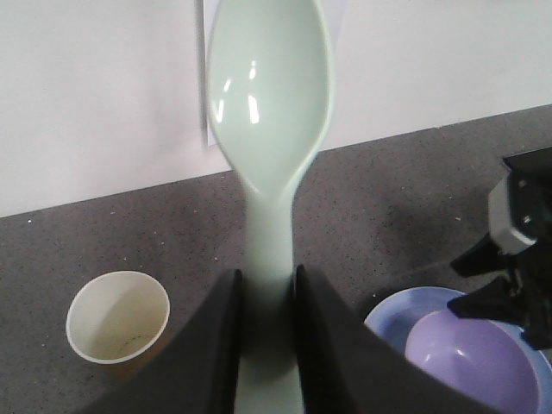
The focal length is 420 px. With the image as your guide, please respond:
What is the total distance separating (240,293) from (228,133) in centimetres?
4.7

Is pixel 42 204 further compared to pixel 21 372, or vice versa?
pixel 42 204

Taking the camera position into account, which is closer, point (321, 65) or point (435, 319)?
point (321, 65)

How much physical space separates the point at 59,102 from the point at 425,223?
50.9 cm

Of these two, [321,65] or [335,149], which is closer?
[321,65]

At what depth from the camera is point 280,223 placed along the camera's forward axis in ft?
0.381

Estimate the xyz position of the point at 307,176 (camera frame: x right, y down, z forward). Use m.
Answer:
(0.065, -0.020, 0.659)

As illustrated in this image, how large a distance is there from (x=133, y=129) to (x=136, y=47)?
0.122 m

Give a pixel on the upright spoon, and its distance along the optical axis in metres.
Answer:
[268,103], 0.126 metres

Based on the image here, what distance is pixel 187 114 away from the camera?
58.0 centimetres

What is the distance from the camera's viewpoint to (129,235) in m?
0.574

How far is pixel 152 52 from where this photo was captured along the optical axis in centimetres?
49.7

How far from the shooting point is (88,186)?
627 mm

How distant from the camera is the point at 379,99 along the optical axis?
65.9cm

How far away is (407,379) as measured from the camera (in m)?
0.067

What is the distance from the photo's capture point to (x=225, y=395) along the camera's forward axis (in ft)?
0.242

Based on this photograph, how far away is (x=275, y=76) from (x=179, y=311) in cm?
43.8

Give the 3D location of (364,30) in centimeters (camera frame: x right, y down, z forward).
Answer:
(12.6, -20.3, 55.0)
